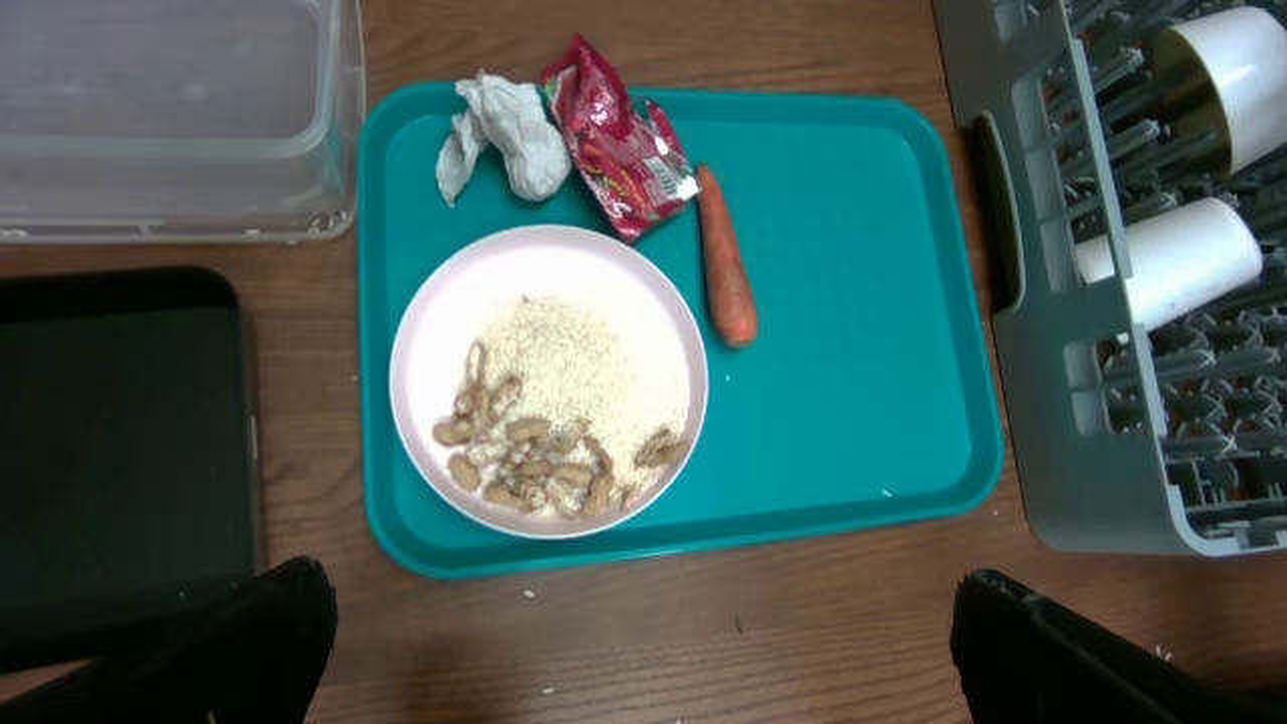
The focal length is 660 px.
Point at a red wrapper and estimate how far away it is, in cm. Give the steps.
Pixel: (624, 143)
Edge pixels: (566, 53), (668, 216)
Size in pixels = √((668 − 566)² + (216 − 53)²) = 192 px
Real size ≈ 12.0 cm
Depth = focal length × real size / size in pixels = 660 × 12.0 / 192 = 41.2 cm
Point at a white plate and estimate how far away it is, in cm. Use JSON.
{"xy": [533, 260], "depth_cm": 40.3}
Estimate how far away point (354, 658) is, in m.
0.352
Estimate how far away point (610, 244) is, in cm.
40.4
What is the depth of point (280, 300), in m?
0.380
